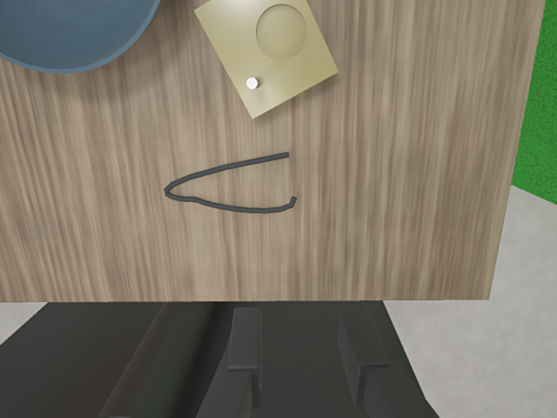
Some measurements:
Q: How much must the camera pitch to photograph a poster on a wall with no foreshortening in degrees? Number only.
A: 71
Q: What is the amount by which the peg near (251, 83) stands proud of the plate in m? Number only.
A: 0.031
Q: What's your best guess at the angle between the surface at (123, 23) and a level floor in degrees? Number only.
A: 41
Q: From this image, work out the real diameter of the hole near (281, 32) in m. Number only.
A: 0.039
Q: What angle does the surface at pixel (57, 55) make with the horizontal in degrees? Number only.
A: 59
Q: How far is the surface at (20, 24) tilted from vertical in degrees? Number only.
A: 39
